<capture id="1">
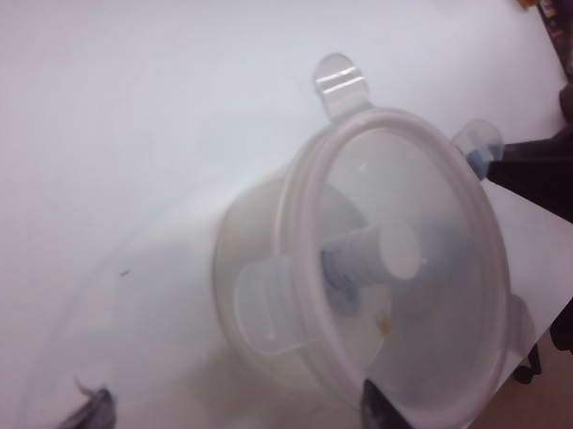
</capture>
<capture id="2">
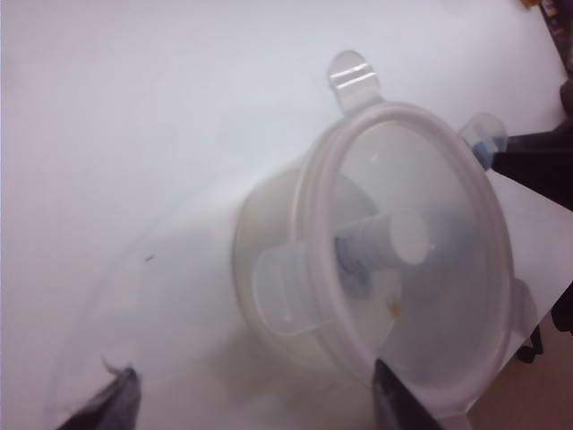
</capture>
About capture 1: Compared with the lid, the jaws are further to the left in the image.
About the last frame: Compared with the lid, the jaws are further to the left in the image.
